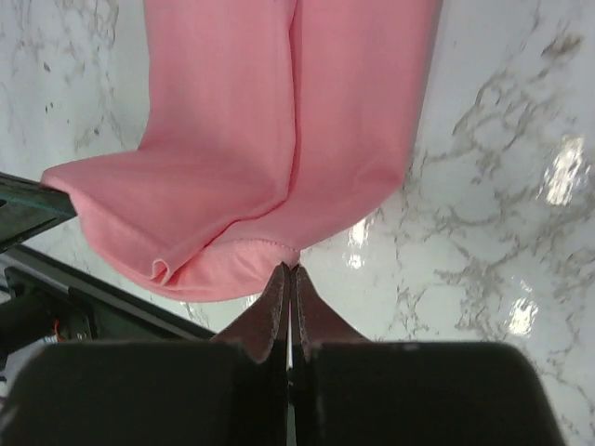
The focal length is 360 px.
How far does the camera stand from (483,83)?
0.546 feet

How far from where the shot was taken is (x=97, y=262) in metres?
0.391

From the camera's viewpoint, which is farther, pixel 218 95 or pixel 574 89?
pixel 218 95

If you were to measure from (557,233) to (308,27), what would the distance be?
163 mm

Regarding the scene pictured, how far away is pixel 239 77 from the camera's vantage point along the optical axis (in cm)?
22.5

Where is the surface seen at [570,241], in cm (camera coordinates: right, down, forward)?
(12.8, 0.8, 16.7)

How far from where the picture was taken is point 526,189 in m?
0.170

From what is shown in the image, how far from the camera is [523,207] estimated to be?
0.567 ft

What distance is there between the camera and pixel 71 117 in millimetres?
338

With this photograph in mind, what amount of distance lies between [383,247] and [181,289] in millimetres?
117

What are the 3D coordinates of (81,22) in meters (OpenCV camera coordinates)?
(-0.175, -0.164, 0.293)

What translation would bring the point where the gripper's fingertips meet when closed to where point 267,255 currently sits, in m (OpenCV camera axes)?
(-0.011, -0.007, 0.010)

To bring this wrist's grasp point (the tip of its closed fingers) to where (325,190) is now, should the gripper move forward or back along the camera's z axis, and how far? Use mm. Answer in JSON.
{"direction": "forward", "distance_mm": 63}

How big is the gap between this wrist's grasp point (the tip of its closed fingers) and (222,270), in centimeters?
4.6

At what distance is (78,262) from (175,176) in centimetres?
26.8

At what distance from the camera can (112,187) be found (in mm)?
206

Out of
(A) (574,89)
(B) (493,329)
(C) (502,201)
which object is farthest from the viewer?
(B) (493,329)

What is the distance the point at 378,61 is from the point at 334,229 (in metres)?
0.088

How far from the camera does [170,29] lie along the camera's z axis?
242 millimetres

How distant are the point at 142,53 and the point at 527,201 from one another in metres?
0.271

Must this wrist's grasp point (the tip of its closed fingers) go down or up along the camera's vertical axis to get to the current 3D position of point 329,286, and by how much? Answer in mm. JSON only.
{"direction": "down", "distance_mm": 21}

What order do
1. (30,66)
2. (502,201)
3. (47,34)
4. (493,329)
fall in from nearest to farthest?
(502,201) → (493,329) → (47,34) → (30,66)

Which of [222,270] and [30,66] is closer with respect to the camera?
[222,270]

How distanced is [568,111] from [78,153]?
382 mm

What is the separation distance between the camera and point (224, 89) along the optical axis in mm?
233

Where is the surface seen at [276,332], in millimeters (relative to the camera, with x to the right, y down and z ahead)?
(-4, 25, 83)

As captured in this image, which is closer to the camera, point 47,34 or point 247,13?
point 247,13
